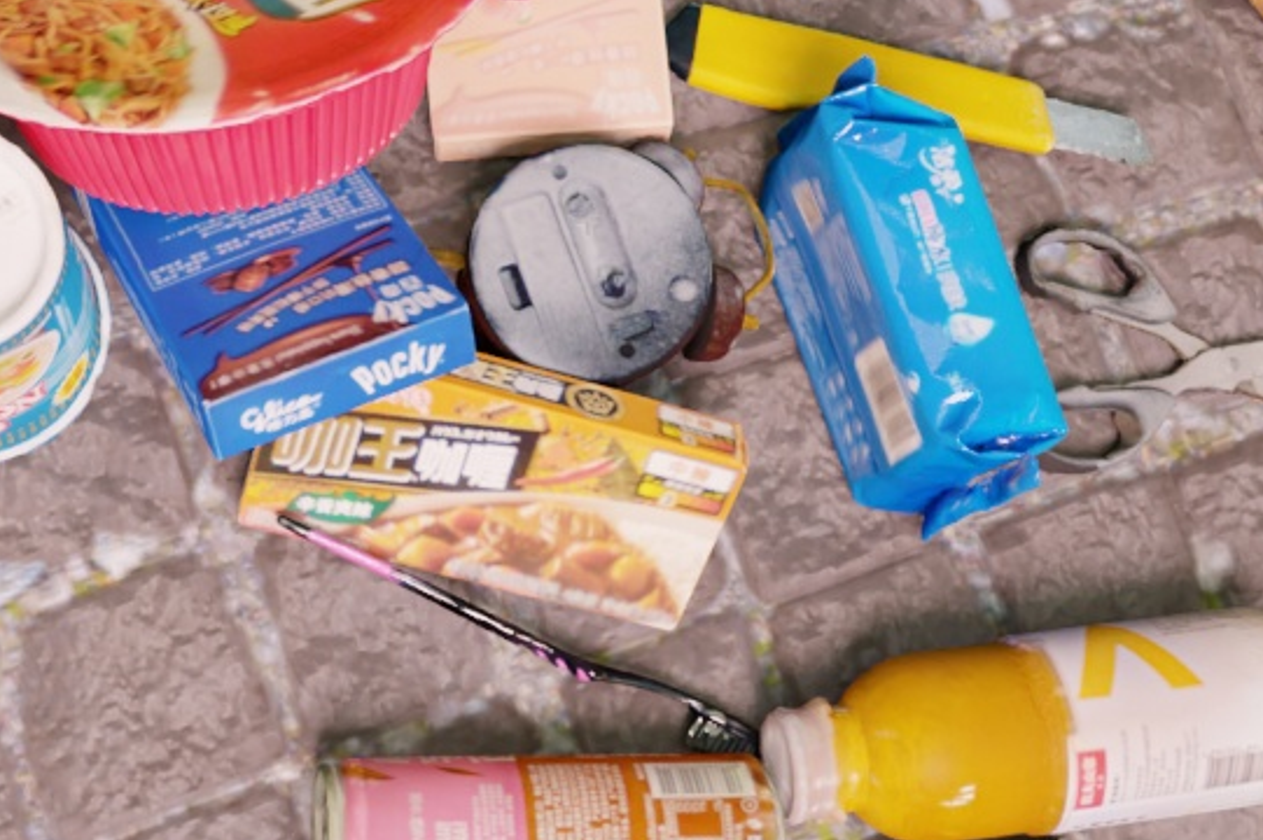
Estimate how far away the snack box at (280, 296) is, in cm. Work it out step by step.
Edges: (156, 350), (427, 245)
Actual span ≈ 9.2 cm
Span in the image = √((427 − 156)² + (350 − 245)²) = 291 px
Focal length ≈ 2140 px
Distance = focal length × actual span ÷ span in the image = 2140 × 9.2 ÷ 291 = 67.7 cm
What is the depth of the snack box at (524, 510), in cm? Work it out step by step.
Edges: (254, 449), (708, 565)
Actual span ≈ 15.3 cm
Span in the image = √((708 − 254)² + (565 − 449)²) = 469 px
Distance = focal length × actual span ÷ span in the image = 2140 × 15.3 ÷ 469 = 69.8 cm
